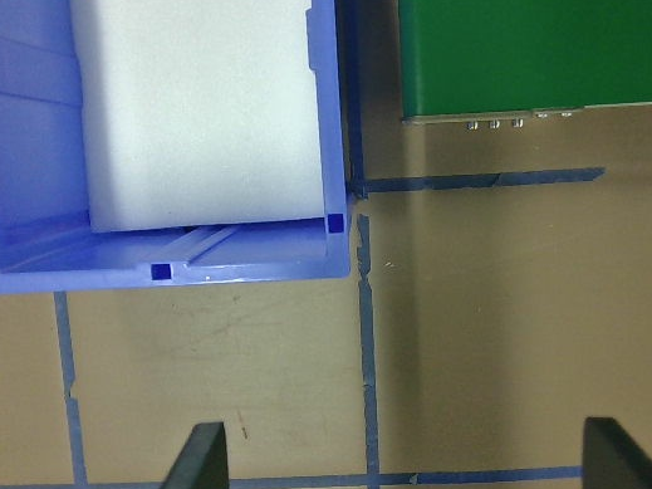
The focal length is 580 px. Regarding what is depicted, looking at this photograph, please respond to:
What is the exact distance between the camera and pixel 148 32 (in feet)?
1.318

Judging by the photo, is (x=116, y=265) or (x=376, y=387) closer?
(x=116, y=265)

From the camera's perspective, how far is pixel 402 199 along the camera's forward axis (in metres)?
0.440

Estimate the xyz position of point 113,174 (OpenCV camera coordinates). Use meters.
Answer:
(-0.149, -0.050, 0.417)

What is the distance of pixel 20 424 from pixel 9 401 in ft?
0.069

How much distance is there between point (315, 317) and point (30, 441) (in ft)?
0.855

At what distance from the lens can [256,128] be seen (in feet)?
1.332

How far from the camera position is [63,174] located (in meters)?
0.391

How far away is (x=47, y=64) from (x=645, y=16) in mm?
372

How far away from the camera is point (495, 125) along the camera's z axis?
36.6 cm

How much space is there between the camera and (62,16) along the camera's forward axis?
39.3 centimetres

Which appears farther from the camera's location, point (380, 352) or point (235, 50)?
point (380, 352)

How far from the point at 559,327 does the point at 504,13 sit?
0.788 feet

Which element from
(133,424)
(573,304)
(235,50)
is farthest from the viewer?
(133,424)

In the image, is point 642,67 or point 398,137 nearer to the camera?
point 642,67

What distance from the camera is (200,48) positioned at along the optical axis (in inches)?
15.80

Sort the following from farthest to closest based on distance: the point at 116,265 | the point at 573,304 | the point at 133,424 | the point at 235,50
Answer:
the point at 133,424 → the point at 573,304 → the point at 235,50 → the point at 116,265

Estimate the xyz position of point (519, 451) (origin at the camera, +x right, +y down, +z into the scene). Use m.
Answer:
(0.155, 0.166, 0.465)

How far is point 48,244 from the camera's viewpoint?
1.223ft

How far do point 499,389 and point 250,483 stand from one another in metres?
0.217

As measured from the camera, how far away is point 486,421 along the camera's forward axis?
463mm

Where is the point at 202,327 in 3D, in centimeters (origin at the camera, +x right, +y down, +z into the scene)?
(-9.7, 6.6, 47.0)

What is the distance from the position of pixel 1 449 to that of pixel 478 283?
0.414 meters
